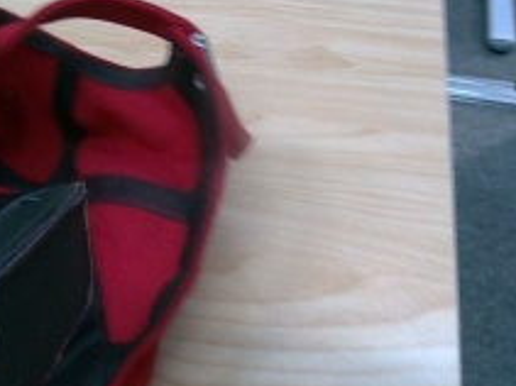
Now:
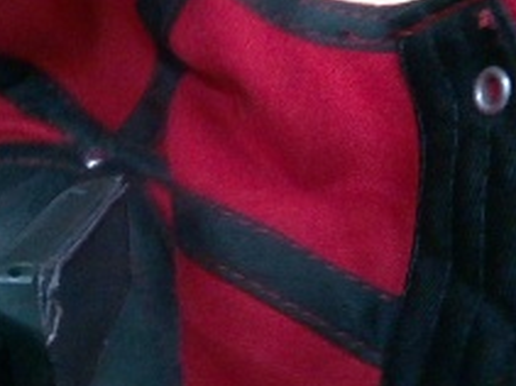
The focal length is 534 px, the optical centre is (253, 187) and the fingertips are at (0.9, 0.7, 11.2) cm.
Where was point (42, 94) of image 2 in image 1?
out of view
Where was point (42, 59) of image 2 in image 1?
out of view
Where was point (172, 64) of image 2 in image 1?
[71, 139]
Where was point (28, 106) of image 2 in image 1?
out of view
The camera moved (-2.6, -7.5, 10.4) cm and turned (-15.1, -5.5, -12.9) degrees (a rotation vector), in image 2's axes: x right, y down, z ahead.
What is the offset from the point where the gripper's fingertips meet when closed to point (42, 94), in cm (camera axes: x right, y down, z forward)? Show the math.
Same point in image 1: out of view, so can't triangulate
Estimated depth ≈ 16.1 cm
Right of the camera = (x - centre x) · depth / focal length = (42 - 253) · 16.1 / 534 = -6.4 cm
Down from the camera = (y - centre y) · depth / focal length = (94 - 187) · 16.1 / 534 = -2.8 cm
Offset = (right, down, depth) - fingertips = (-6.4, -2.8, 16.1) - (0.9, 0.7, 11.2) = (-7.3, -3.5, 4.9) cm
Would closing now pinch that exact spot? no
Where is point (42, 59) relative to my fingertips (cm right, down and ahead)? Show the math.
Same point in image 1: out of view, so can't triangulate
Estimated depth ≈ 15.5 cm
Right of the camera = (x - centre x) · depth / focal length = (42 - 253) · 15.5 / 534 = -6.1 cm
Down from the camera = (y - centre y) · depth / focal length = (59 - 187) · 15.5 / 534 = -3.7 cm
Offset = (right, down, depth) - fingertips = (-6.1, -3.7, 15.5) - (0.9, 0.7, 11.2) = (-7.0, -4.4, 4.3) cm
Would closing now pinch that exact spot? no
